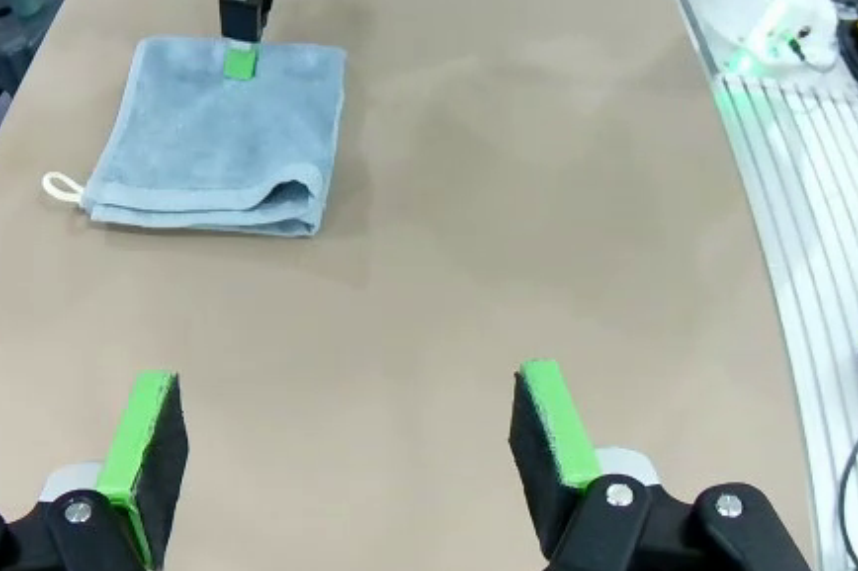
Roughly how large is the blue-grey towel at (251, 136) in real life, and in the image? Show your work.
Physical size ≈ 16.8 cm
Opposite edges: (114, 128), (335, 142)
Apparent size = sqrt((335 - 114)^2 + (142 - 128)^2) = 221 px
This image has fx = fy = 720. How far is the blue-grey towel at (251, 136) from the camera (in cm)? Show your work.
Distance = focal length * physical size / apparent size = 720 * 16.8 / 221 = 54.7 cm
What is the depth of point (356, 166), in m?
0.516
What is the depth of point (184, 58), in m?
0.566
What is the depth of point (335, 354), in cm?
43.0
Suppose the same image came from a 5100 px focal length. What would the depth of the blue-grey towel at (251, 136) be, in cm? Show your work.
Distance = focal length * physical size / apparent size = 5100 * 16.8 / 221 = 387.7 cm
